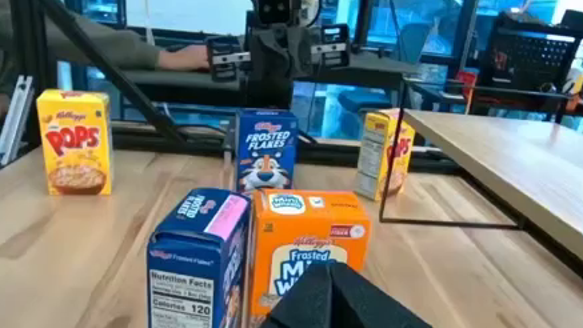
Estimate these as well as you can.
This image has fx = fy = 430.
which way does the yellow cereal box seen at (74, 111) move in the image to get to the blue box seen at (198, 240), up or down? down
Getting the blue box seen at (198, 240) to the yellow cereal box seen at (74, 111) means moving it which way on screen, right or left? left
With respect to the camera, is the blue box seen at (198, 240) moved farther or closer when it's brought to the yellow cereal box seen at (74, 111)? farther
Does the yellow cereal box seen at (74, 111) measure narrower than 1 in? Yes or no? No.
